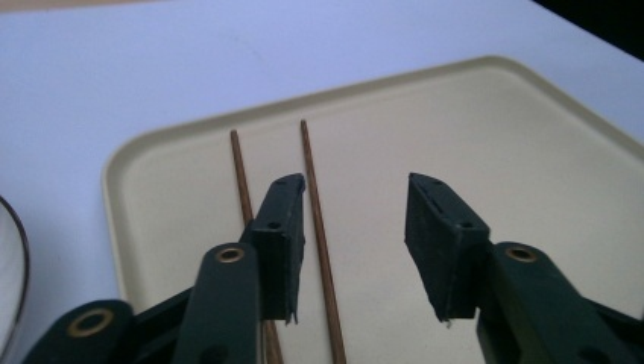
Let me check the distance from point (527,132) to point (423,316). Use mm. About 196 millimetres, straight-line.
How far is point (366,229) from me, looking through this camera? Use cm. 19.7 centimetres.
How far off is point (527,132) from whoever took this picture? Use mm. About 276 millimetres.
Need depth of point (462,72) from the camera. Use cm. It's roughly 32.1 centimetres from the lens.
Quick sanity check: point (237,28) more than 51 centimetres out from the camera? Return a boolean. false
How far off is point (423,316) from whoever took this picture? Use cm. 16.9 centimetres or so.
